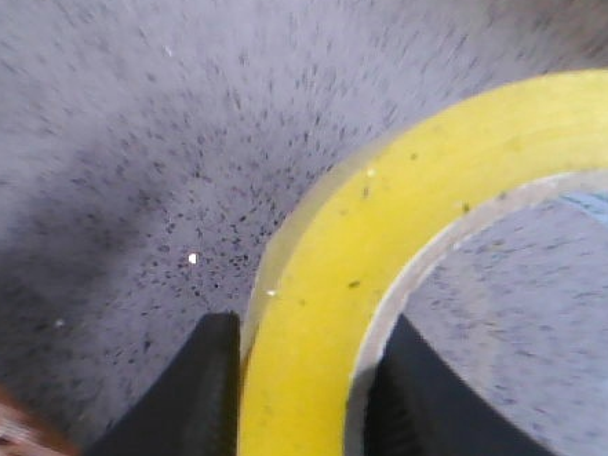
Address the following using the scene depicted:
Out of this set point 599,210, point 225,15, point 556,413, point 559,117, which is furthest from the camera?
point 225,15

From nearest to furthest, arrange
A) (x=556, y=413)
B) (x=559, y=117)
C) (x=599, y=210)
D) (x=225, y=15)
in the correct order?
(x=559, y=117) → (x=599, y=210) → (x=556, y=413) → (x=225, y=15)

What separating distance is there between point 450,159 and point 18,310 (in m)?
0.22

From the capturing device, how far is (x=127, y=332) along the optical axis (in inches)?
10.44

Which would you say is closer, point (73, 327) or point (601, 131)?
point (601, 131)

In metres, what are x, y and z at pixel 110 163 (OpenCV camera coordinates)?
(-0.078, -0.026, 0.274)

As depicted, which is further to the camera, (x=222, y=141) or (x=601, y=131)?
(x=222, y=141)

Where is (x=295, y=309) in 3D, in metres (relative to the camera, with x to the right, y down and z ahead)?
(-0.001, 0.011, 0.094)

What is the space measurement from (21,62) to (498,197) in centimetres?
24.3

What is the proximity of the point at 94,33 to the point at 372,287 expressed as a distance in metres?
0.23

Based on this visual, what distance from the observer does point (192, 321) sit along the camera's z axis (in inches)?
10.47

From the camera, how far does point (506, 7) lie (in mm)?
275

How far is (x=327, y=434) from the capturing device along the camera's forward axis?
0.10m

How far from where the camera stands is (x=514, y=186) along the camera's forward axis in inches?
3.70

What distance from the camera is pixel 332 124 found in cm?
27.4

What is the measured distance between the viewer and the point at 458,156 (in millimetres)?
93

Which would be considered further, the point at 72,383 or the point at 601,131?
the point at 72,383

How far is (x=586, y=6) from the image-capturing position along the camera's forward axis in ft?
0.90

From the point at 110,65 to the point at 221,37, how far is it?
0.05 meters

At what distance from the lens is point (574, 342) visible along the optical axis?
26.0 centimetres

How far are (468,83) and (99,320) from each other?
0.571 ft

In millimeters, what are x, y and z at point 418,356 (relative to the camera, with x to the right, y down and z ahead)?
(16, 18, 95)
